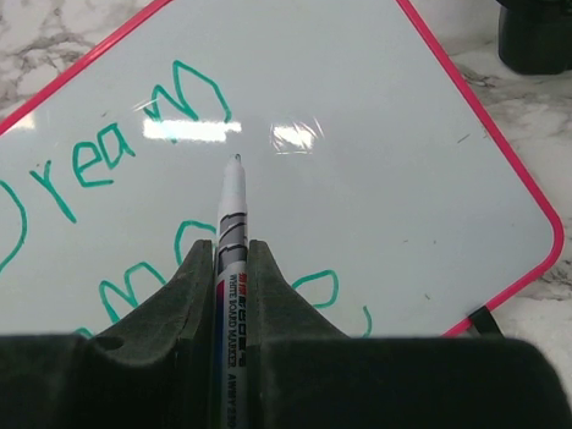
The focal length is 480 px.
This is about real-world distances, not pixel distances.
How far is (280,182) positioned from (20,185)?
16.0cm

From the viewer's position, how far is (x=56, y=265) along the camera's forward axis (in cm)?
29.0

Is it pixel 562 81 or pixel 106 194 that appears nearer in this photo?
pixel 106 194

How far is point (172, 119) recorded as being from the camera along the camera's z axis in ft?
0.93

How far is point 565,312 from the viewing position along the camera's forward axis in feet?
1.09

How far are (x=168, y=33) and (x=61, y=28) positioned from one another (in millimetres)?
336

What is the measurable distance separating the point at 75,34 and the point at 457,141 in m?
0.44

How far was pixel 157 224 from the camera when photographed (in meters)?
0.29

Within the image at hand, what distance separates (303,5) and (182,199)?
0.14 meters

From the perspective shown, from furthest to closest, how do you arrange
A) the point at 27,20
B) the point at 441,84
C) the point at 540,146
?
the point at 27,20, the point at 540,146, the point at 441,84

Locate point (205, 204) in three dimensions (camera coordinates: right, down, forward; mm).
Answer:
(-49, -6, 291)

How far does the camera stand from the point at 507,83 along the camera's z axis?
0.39 m

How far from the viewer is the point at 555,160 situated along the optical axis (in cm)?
36.4

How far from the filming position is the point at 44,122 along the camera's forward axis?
27.7 cm

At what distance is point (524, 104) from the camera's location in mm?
381

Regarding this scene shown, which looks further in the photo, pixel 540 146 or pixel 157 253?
pixel 540 146

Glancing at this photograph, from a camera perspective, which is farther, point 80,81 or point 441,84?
point 441,84

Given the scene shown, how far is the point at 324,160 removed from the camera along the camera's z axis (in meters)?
0.30

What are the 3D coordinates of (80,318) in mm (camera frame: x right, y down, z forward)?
(-129, 65, 295)

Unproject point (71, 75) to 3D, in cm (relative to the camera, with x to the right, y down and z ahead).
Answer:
(-12.9, -8.4, 27.6)

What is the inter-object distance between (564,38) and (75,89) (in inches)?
12.67

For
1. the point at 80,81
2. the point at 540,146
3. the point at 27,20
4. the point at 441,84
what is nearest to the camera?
the point at 80,81

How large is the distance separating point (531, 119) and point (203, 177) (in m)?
0.26
